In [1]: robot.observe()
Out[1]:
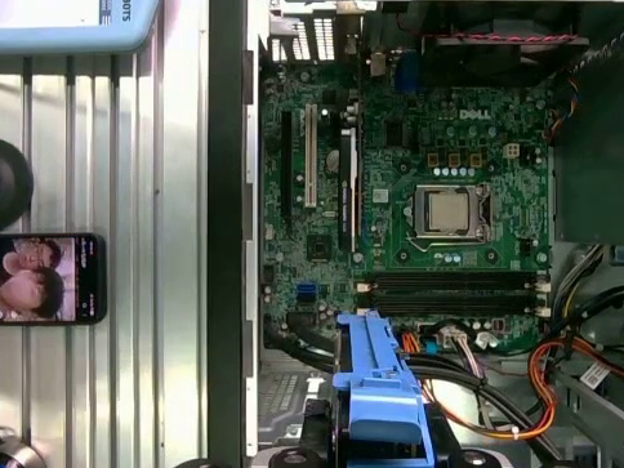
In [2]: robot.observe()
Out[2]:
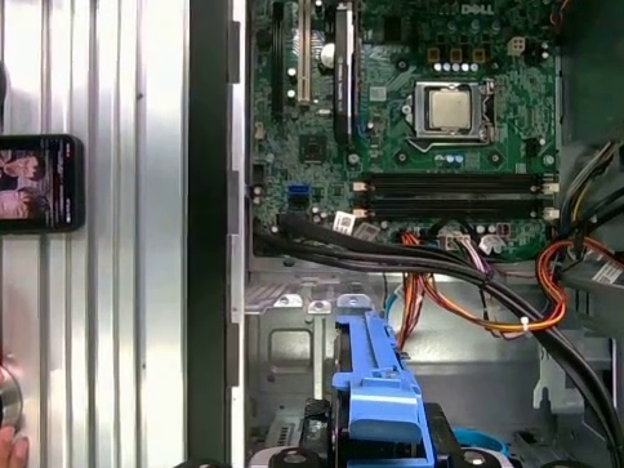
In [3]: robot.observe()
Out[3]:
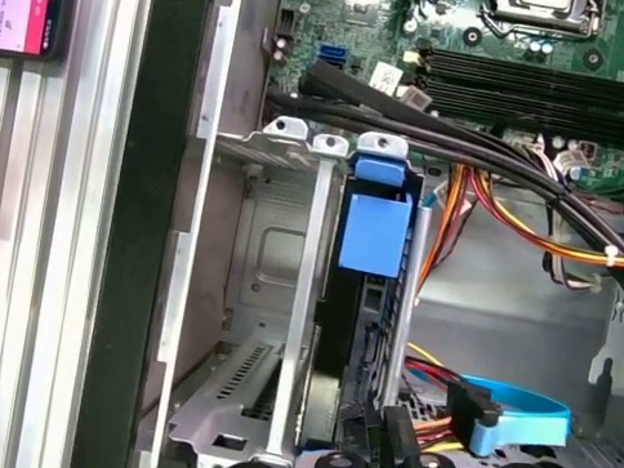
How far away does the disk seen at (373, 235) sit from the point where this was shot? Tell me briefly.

17.5cm or so.

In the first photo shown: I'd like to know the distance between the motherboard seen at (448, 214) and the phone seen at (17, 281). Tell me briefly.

~37.3cm

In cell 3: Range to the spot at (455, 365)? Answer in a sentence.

I'd estimate 32.7cm.

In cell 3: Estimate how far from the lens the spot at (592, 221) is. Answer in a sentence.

It's roughly 23.6cm from the lens.

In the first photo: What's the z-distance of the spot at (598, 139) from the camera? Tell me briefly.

35.0cm, roughly.

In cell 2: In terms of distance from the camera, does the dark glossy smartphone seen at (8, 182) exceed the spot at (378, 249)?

Yes.

